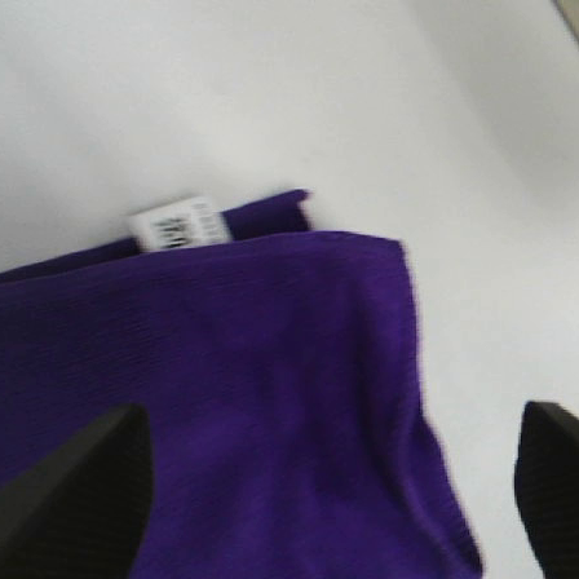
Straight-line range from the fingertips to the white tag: 0.111 metres.
